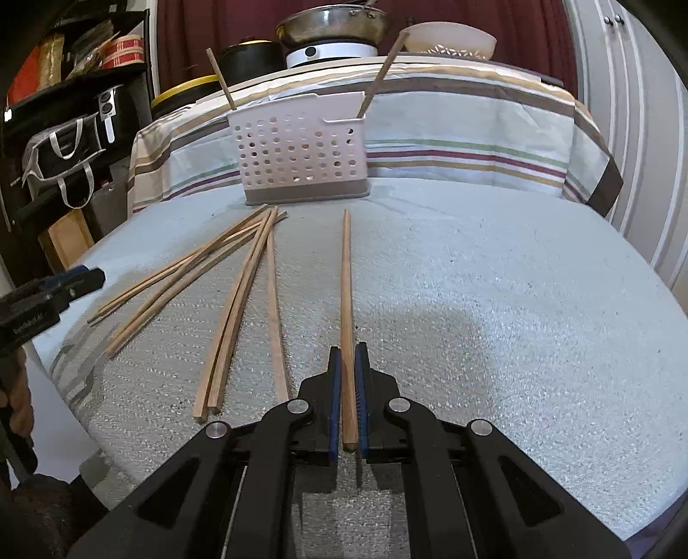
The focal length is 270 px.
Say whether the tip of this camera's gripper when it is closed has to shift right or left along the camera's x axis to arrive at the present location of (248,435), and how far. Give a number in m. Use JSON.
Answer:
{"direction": "left", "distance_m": 0.033}

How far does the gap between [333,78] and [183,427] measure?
56.0cm

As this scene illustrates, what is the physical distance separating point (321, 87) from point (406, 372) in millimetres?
519

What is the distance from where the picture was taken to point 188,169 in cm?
57.2

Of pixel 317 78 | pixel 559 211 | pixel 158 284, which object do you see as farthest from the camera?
pixel 317 78

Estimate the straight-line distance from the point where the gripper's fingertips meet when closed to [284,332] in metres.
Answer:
0.049

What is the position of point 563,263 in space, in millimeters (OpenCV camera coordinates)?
(203, -25, 184)

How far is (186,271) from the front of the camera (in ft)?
0.750

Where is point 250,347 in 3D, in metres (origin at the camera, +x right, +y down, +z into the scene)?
(-0.058, 0.034, 0.150)

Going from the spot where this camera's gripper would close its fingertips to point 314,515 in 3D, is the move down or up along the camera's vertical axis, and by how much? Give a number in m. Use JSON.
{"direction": "down", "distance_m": 0.054}

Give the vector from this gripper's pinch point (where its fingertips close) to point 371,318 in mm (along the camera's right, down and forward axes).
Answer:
(14, -19, 30)

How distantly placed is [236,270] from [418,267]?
153 millimetres

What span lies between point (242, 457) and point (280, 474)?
20mm

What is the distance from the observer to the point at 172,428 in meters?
0.105

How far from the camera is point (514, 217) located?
0.854 ft

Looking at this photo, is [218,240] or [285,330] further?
[218,240]

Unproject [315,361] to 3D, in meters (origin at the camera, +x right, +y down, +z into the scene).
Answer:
(-0.017, 0.039, 0.138)

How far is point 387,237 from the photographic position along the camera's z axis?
0.779 feet

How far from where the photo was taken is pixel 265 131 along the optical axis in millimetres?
287

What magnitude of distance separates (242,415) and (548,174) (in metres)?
0.569

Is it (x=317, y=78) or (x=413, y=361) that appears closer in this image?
(x=413, y=361)

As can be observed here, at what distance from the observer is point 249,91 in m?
0.438

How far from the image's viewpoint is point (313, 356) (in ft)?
0.463

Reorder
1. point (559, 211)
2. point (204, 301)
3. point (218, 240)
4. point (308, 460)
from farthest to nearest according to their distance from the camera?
point (559, 211), point (218, 240), point (204, 301), point (308, 460)

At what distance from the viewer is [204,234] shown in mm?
292

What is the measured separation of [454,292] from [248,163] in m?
0.318

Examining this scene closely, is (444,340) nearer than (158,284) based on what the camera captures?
Yes
